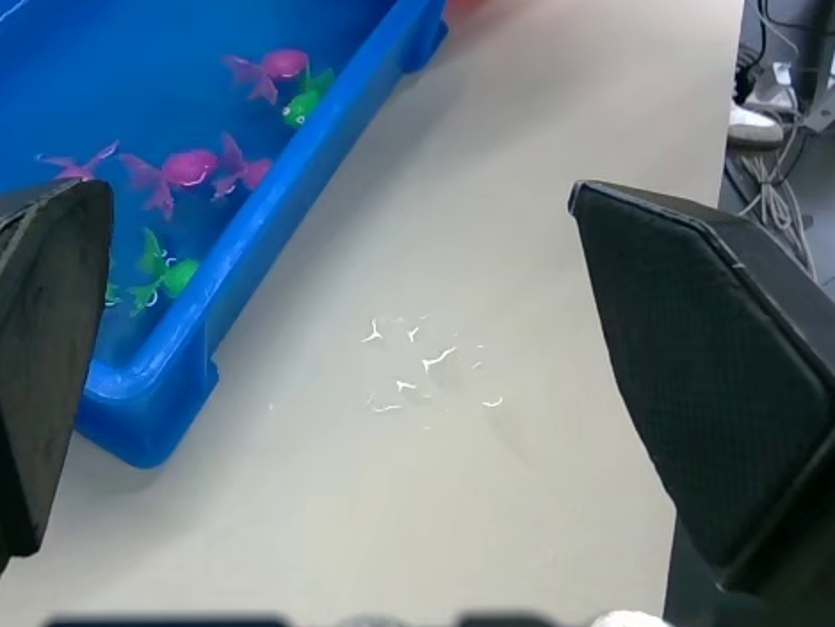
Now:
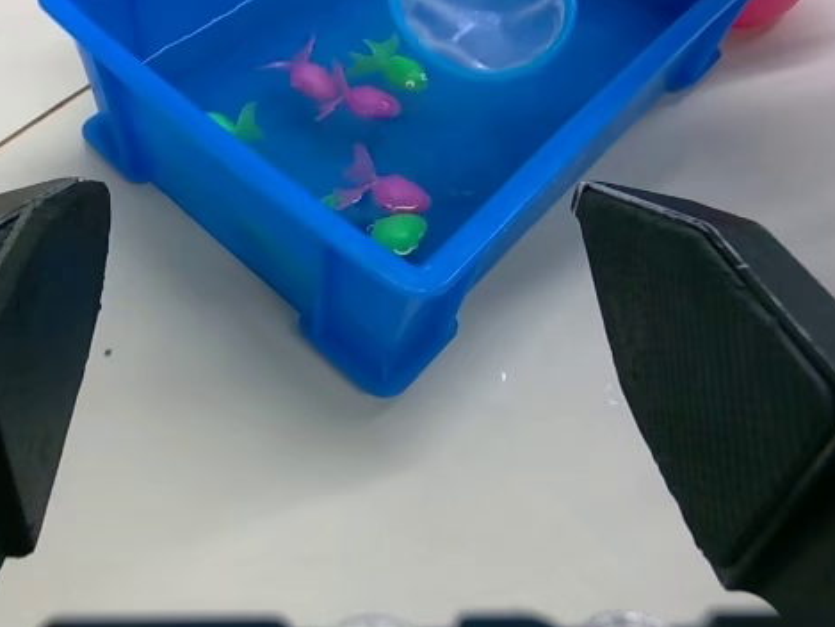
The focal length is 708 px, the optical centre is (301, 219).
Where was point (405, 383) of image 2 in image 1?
[170, 447]
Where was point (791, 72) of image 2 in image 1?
[511, 36]
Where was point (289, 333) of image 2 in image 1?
hidden
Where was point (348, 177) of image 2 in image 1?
hidden
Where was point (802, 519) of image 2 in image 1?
on the gripper
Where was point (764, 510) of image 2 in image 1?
on the gripper
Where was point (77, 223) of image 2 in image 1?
on the gripper
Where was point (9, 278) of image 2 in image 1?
on the gripper
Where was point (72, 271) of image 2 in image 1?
on the gripper
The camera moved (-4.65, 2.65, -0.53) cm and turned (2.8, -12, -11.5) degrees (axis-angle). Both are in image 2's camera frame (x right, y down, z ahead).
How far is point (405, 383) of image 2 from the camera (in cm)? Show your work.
Match in image 1: (170, 447)
Lens distortion: small
Corrected for the turn = (170, 447) rotated by (-2.8, 12, 11.5) degrees = (272, 464)
Parallax in x = 272 - 405 = -133 px
Pixels from centre = 272 - 301 = -29 px
Depth = (focal length * move right - pixels from centre * move ahead) / parallax = (708 * (-4.65) - (-29) * (-0.53)) / (-133) = (-3292.2 - 15.37) / (-133) = -3307.57 / (-133) = 24.9 cm
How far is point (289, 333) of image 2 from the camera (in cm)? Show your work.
Match in image 1: hidden, so can't triangulate
Depth by eye ≈ 27.0 cm
